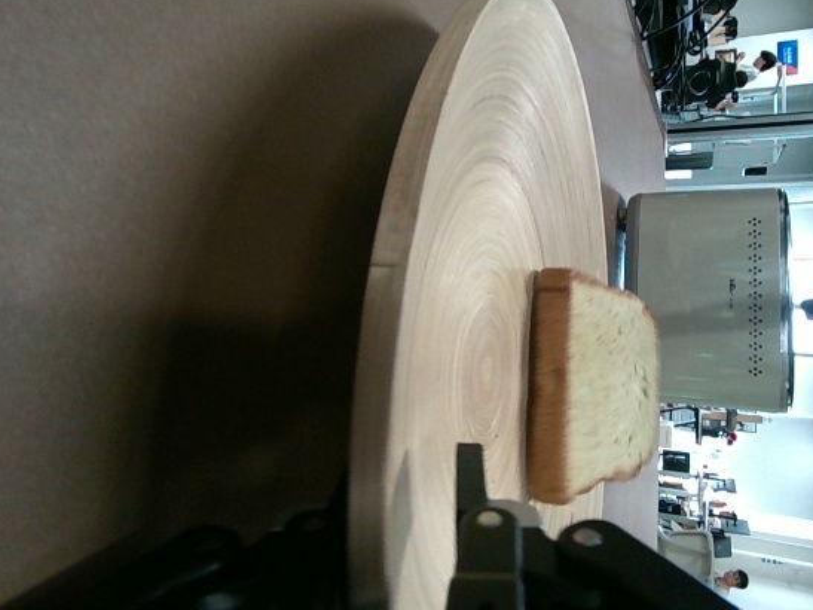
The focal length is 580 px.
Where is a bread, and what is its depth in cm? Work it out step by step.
Position in the image: (595, 402)
Edges: (589, 490), (598, 280)
Size in pixels = sqrt((598 - 589)**2 + (490 - 280)**2) = 210 px
Actual size ~ 11.3 cm
Distance = focal length * actual size / size in pixels = 580 * 11.3 / 210 = 31.2 cm
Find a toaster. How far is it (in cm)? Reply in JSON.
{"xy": [711, 296], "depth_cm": 61.5}
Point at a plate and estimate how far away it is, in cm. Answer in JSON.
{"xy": [465, 222], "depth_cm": 21.8}
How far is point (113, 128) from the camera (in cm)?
10.7
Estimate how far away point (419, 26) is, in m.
0.221
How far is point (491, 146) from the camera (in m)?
0.236
